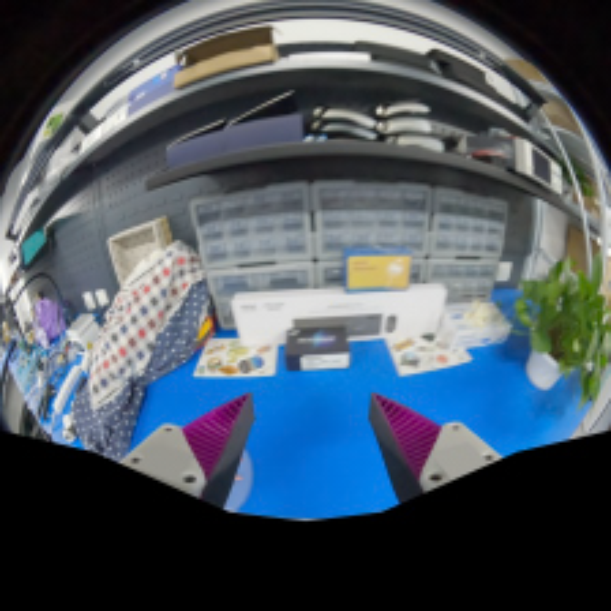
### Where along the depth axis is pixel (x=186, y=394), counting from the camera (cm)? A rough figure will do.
I'd estimate 48 centimetres.

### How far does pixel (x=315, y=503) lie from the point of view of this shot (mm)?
I'd say 271 millimetres.

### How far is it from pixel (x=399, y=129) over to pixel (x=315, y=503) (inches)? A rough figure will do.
Around 28 inches, point to point.

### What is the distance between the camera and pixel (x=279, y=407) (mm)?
Approximately 447 millimetres.

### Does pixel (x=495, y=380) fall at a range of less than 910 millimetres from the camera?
yes

